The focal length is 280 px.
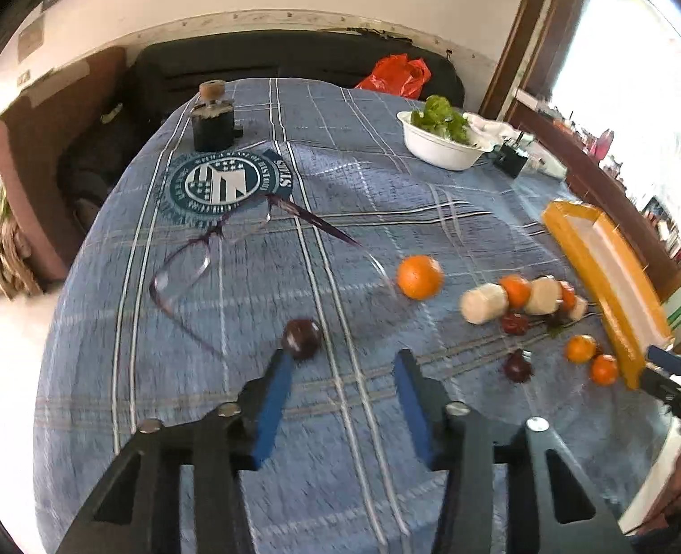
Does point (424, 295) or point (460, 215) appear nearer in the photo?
point (424, 295)

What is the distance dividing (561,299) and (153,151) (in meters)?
0.534

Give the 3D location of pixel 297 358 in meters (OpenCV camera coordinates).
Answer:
(-0.027, 0.051, 0.167)

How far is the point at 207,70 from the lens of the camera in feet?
3.213

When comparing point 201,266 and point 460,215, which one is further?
point 460,215

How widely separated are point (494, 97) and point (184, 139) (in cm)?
178.4

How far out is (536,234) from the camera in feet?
1.089

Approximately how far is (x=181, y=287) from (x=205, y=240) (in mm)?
48

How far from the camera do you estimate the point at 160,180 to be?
0.252 metres

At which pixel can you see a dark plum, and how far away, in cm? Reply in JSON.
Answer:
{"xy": [303, 339], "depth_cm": 16.6}

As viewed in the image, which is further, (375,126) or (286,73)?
(286,73)

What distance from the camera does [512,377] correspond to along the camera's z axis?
18.1 centimetres

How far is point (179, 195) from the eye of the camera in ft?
0.805

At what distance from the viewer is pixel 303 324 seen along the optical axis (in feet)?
0.562

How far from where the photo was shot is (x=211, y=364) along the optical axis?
0.161m

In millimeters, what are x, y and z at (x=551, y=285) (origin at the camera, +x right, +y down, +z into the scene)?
(210, 7, 215)

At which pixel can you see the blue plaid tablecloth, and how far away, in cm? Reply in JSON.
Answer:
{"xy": [307, 449], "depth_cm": 14.1}

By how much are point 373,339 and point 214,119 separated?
315 millimetres

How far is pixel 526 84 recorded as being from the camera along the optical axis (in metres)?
0.973

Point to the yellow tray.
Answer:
[609, 291]
